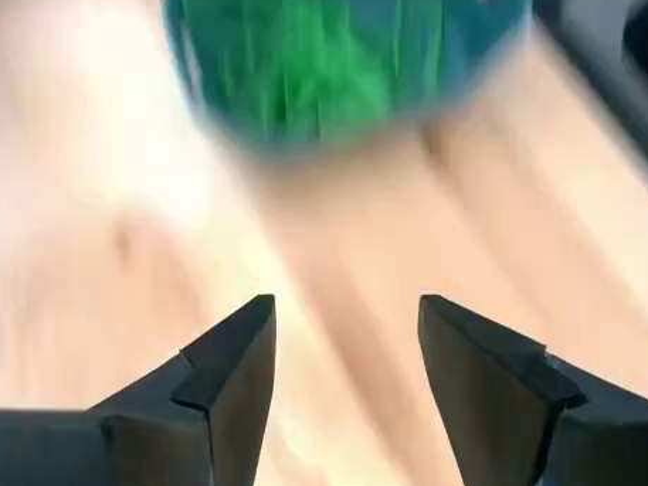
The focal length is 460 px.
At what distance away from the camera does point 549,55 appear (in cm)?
25.9

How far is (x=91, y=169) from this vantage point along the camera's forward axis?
260 mm

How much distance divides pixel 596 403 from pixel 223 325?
59 mm

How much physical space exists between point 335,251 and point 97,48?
197mm

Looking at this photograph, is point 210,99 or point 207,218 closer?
point 210,99

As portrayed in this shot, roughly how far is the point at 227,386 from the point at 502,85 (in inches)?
9.75

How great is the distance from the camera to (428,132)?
0.25 metres

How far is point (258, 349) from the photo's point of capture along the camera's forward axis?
0.08 metres

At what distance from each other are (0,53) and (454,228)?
299 mm

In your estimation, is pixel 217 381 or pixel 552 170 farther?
pixel 552 170

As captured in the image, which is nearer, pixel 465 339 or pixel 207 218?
pixel 465 339

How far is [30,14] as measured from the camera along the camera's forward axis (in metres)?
0.29

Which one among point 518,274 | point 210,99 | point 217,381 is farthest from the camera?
point 518,274

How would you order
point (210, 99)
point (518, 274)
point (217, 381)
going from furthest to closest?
point (518, 274)
point (210, 99)
point (217, 381)

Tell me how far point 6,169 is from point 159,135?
0.09 meters

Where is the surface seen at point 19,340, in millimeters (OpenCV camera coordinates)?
(-163, 52, 239)

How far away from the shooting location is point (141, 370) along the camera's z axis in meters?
0.23

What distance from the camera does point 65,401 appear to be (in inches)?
9.05

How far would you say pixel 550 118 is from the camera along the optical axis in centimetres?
25.0

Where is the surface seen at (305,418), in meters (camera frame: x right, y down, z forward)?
(-0.009, 0.085, 0.222)

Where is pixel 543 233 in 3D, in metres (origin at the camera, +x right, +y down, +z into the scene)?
(0.111, -0.005, 0.236)

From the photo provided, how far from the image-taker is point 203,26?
0.720ft

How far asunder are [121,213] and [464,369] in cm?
22.1
